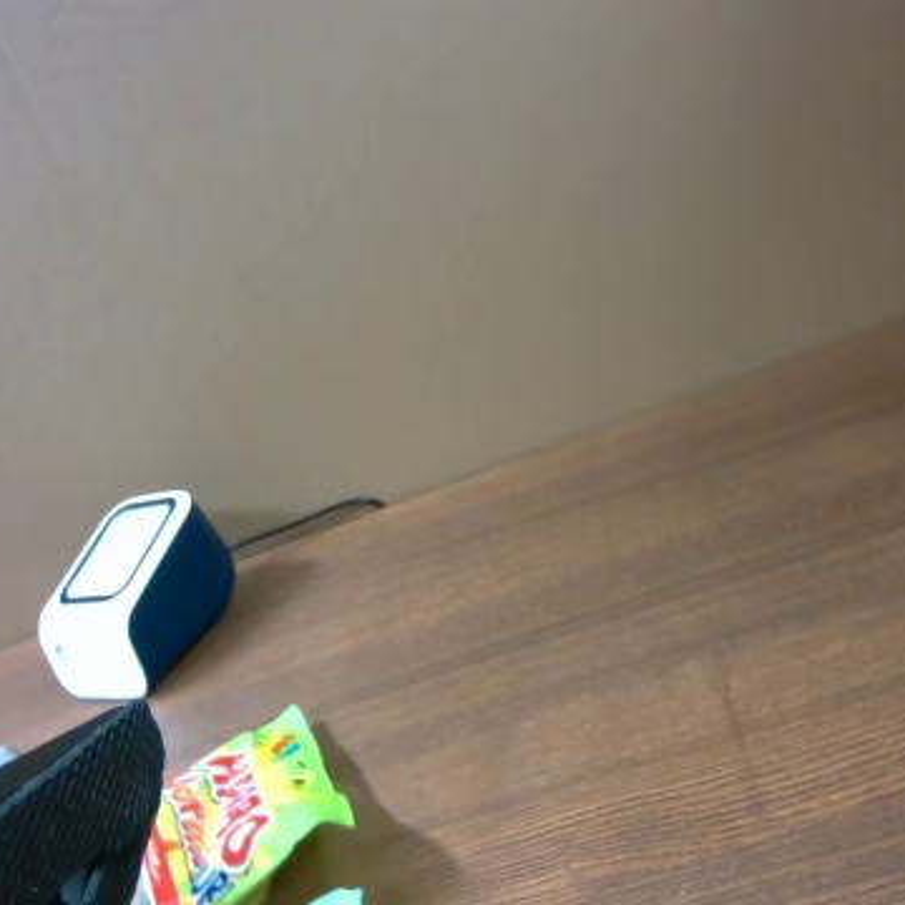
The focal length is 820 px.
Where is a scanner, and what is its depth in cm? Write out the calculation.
Pixel: (134, 592)
Opposite edges: (59, 680), (208, 519)
Apparent size = √((208 − 59)² + (680 − 519)²) = 219 px
Real size ≈ 13.8 cm
Distance from the camera = focal length × real size ÷ apparent size = 820 × 13.8 ÷ 219 = 51.7 cm
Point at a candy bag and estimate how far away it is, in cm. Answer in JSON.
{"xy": [235, 805], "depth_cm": 34.6}
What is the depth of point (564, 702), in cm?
38.1
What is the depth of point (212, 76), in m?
0.51
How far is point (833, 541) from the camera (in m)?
0.42
